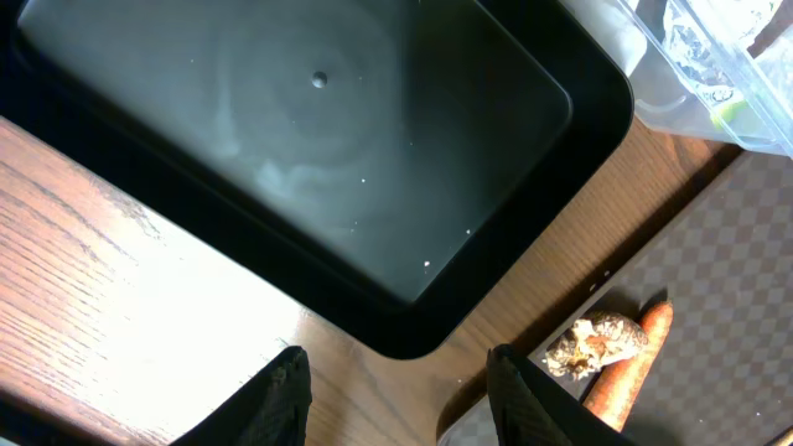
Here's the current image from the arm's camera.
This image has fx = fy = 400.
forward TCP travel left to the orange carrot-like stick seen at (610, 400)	12.2 cm.
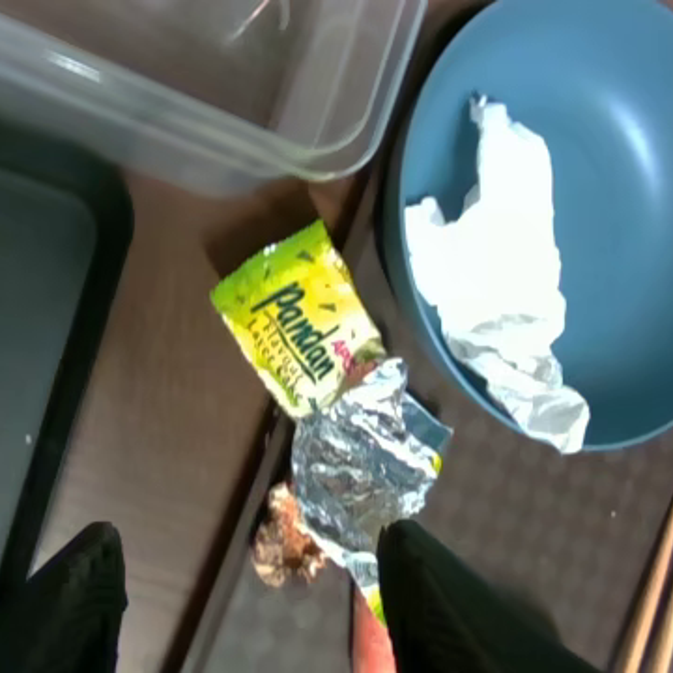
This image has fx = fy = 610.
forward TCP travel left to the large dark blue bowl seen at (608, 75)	25.1 cm.
